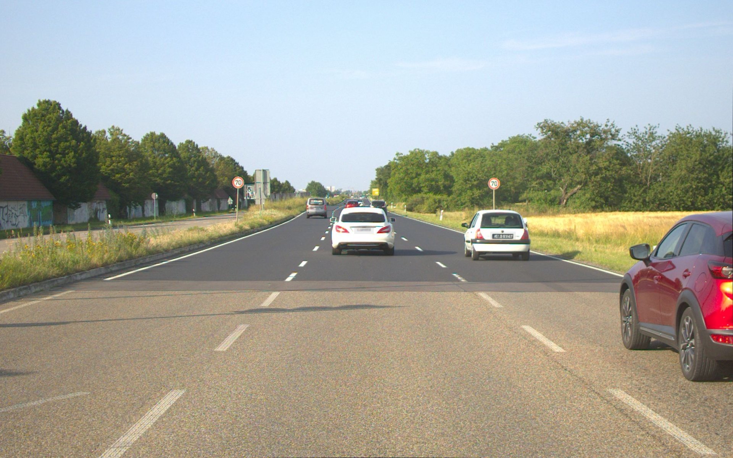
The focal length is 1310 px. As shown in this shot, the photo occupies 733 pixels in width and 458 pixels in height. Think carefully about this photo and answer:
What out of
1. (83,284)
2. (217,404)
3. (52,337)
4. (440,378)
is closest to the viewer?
(217,404)

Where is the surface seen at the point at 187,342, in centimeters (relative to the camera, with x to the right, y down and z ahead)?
(-198, 132, 1463)

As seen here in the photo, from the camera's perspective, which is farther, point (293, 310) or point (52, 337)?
point (293, 310)

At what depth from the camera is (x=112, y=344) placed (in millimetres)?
14434

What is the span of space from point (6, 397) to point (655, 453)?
5157 millimetres

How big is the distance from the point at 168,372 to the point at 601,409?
416 cm

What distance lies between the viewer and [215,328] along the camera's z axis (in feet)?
53.5

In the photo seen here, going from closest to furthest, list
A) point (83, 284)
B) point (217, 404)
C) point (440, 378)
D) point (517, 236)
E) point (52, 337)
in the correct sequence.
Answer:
point (217, 404) → point (440, 378) → point (52, 337) → point (83, 284) → point (517, 236)

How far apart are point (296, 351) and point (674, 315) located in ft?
13.1

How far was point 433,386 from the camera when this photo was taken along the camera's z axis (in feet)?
36.7

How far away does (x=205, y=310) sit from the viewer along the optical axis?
1897 cm

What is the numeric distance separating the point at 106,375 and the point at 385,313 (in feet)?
24.8

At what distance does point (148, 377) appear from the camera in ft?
38.3

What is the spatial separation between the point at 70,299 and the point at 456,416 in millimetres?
12502

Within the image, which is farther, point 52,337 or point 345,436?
point 52,337

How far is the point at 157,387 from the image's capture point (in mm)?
11049

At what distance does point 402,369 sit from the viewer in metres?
12.6

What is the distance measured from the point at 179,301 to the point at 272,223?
178ft

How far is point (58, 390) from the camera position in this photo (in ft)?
35.8

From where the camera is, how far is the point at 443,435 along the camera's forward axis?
8.91m

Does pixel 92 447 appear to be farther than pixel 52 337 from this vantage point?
No

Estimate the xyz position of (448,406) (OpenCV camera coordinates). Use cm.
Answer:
(66, 142, 1025)

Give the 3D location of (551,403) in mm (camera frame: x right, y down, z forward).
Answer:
(1486, 1412, 10358)
